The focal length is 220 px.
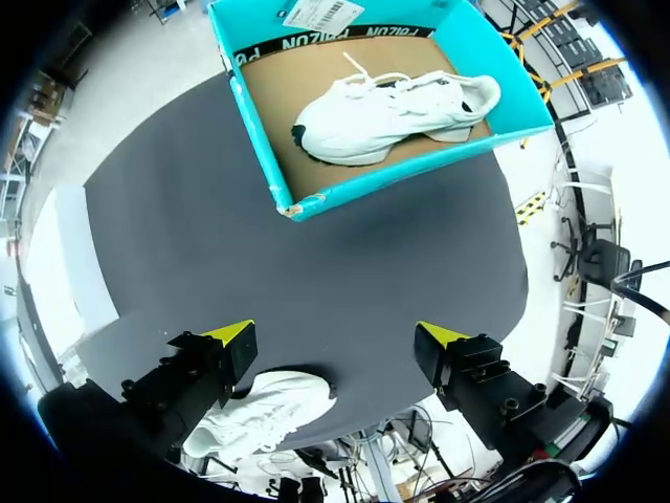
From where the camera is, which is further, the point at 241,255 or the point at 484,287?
the point at 484,287

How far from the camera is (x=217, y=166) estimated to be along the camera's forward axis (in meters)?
0.265

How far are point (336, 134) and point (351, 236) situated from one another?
5.31 inches

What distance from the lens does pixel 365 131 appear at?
0.708ft

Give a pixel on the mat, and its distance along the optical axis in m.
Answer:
[344,262], 0.300 m

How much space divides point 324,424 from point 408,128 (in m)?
0.495

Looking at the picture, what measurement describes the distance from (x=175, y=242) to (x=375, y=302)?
310 mm

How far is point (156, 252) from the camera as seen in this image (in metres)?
0.260

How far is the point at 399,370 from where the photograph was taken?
33.0 centimetres

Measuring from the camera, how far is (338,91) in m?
0.205

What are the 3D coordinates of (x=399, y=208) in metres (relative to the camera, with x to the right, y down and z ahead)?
(0.089, -0.056, 0.304)

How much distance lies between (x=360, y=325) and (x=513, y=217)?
36.8 centimetres

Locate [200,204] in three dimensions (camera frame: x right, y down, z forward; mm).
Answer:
(-192, -60, 266)

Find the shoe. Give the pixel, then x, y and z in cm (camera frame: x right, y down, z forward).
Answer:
(263, 409), at (-10.1, 22.3, 23.3)

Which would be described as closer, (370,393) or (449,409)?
(449,409)

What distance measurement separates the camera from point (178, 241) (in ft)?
0.870

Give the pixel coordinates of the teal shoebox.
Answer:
(263, 136)

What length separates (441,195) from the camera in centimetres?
31.2

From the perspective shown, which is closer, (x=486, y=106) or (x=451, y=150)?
(x=451, y=150)

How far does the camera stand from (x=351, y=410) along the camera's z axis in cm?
32.5
